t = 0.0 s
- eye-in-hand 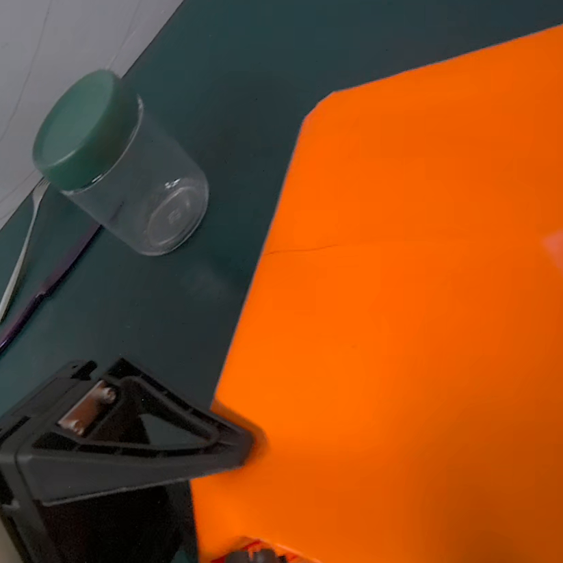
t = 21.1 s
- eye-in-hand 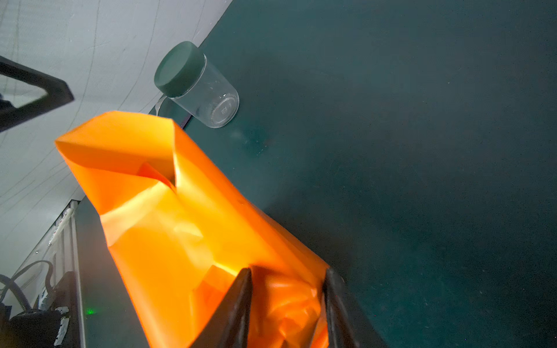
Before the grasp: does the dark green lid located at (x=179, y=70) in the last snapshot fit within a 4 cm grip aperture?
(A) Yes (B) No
B
